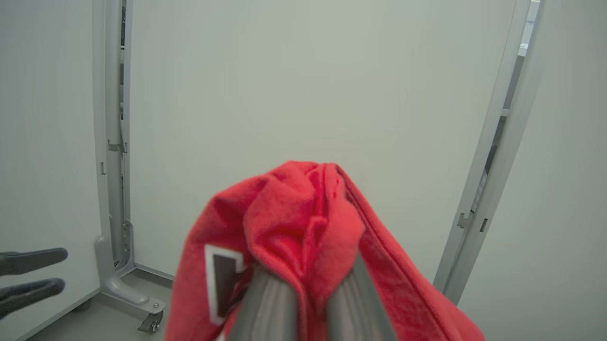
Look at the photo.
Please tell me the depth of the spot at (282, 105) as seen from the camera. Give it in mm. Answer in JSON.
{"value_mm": 600}
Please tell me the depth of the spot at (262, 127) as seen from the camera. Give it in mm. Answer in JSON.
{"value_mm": 624}
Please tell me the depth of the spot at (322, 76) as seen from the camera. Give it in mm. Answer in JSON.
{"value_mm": 566}
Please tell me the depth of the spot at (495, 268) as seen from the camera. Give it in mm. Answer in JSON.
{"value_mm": 571}
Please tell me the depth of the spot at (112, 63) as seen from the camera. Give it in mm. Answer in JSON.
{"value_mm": 605}
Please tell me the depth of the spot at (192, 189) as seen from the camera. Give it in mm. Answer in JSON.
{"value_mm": 709}
